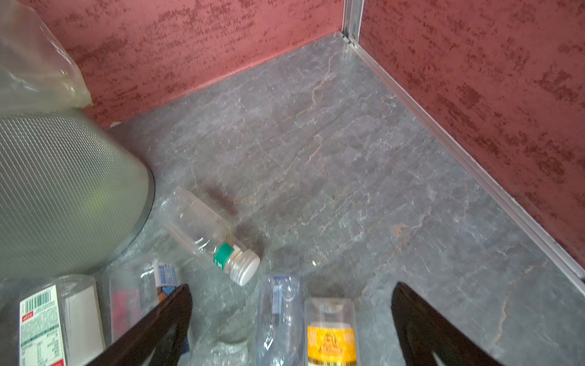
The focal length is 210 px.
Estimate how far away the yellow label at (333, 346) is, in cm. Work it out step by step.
True span ≈ 4.9 cm
Edge pixels: (307, 346), (355, 346)
Span in pixels = 355 − 307 = 48 px
Depth = focal length × true span / span in pixels = 210 × 4.9 / 48 = 21.4 cm
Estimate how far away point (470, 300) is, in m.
0.25
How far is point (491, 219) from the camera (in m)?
0.28
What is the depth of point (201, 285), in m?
0.30
